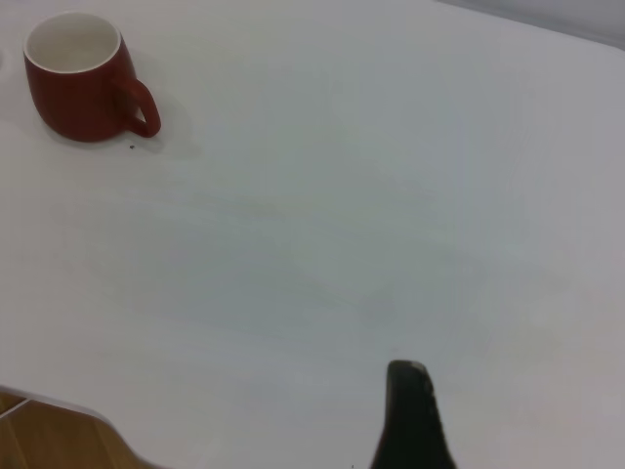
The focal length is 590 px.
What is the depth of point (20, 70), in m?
0.608
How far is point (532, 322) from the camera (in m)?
0.513
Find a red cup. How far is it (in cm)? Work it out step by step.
Position in the image: (88, 93)
Endpoints: (37, 109), (131, 62)
Apparent size = √((131 - 37)² + (109 - 62)²) = 105 px
Actual size ≈ 9.4 cm
Depth = focal length · actual size / apparent size = 590 · 9.4 / 105 = 52.8 cm
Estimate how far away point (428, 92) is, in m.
0.643
